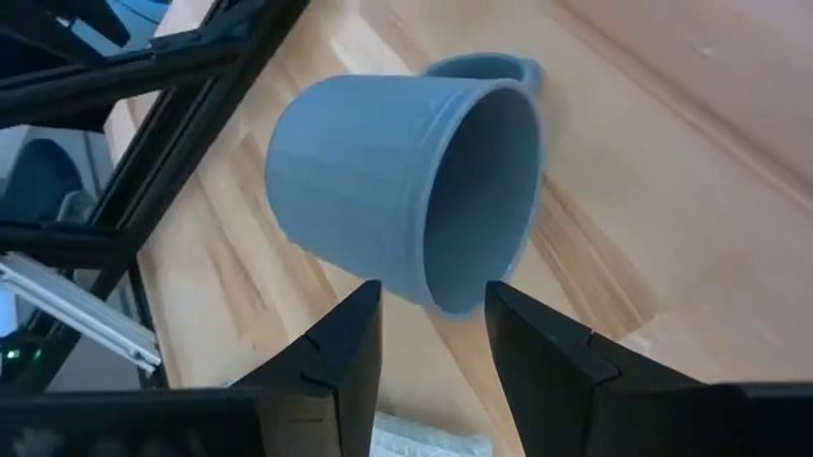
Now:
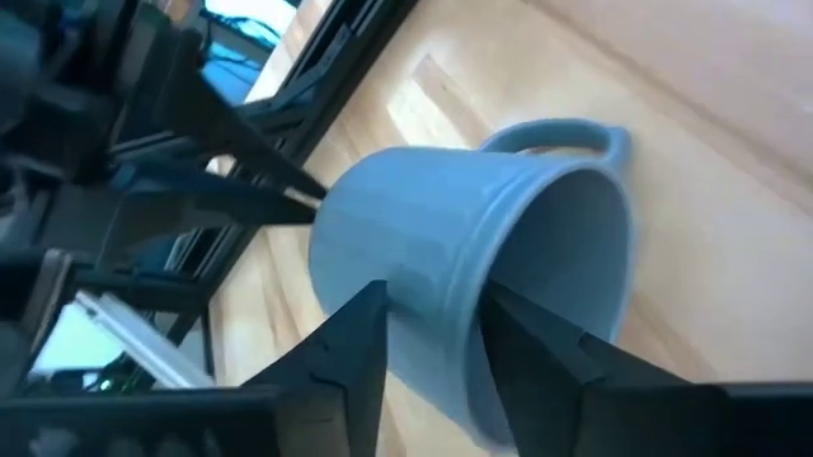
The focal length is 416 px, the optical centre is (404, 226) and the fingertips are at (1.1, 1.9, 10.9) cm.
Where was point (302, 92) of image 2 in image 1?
[235, 25]
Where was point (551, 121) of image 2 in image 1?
[480, 54]
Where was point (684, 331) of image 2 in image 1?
[597, 221]
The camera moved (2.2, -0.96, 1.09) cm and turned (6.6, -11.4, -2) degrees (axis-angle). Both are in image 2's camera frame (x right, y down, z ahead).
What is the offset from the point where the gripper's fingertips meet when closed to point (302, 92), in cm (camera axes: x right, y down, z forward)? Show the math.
In image 1: (235, 25)
Lens distortion: small
Without the rotation = (235, 25) rotated by (-6.6, 11.4, 2) degrees = (336, 87)
Disparity in x = 336 − 302 = 34 px
Pixels from centre = 336 − 404 = -68 px
Depth = (focal length × move right − pixels from centre × move ahead) / disparity = (416 × 2.2 − (-68) × 1.09) / 34 = (915.2 − (-74.12)) / 34 = 989.32 / 34 = 29.1 cm
Right of the camera = (x − centre x) × depth / focal length = (302 − 404) × 29.1 / 416 = -7.1 cm
Down from the camera = (y − centre y) × depth / focal length = (92 − 226) × 29.1 / 416 = -9.4 cm
From the fingertips = (right, down, depth) − fingertips = (-7.1, -9.4, 29.1) − (1.1, 1.9, 10.9) = (-8.2, -11.3, 18.2) cm
Between the fingers? no
